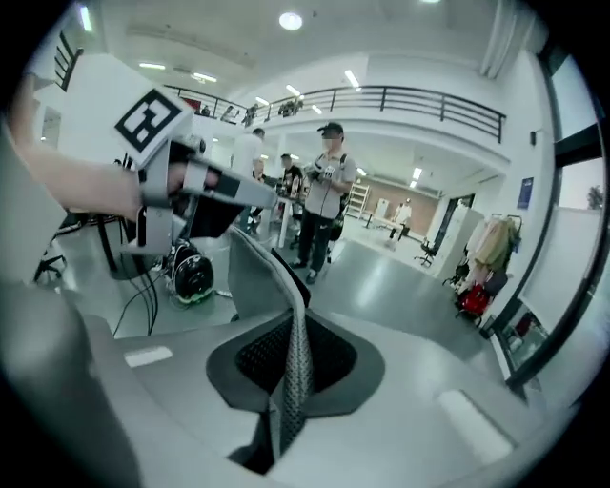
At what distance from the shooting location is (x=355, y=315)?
1.165 m

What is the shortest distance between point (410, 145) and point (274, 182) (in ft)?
8.874

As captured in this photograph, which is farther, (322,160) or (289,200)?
(289,200)

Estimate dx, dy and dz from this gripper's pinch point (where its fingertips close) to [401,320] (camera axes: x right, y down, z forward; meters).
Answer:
(0.962, 0.735, 1.035)

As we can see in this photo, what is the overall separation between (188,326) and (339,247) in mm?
2454

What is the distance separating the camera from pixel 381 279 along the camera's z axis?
1.834 m

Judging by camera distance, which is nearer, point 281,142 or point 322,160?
point 322,160

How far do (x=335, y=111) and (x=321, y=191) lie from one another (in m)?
2.979

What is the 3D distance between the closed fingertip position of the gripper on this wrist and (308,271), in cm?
160.3

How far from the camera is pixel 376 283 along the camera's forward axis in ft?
5.634

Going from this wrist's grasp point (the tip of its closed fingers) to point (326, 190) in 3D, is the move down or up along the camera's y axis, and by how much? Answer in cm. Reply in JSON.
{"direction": "up", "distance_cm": 51.0}

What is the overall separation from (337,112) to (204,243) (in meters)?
3.524

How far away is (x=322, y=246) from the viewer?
1410 millimetres

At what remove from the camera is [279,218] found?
3541 millimetres

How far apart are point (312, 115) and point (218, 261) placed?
363.5 cm

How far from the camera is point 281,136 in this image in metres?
3.524

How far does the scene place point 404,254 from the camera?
3504 millimetres

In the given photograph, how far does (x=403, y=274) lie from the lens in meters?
2.112

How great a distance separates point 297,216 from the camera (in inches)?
83.22

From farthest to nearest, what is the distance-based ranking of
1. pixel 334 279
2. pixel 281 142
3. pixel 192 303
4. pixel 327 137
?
pixel 281 142, pixel 334 279, pixel 327 137, pixel 192 303

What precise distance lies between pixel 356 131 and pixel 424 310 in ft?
10.645

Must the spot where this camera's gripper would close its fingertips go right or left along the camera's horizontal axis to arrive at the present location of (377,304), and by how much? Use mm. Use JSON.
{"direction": "right", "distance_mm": 780}

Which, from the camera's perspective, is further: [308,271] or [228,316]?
[308,271]

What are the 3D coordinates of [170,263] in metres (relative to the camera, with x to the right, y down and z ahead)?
(-0.954, 0.167, 0.802)

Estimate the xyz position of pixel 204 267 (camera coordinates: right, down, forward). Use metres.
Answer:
(-0.667, 0.183, 0.847)

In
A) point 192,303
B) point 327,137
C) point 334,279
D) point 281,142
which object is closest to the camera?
point 192,303

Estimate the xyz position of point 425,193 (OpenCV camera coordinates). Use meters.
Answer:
(4.724, -1.798, 4.479)
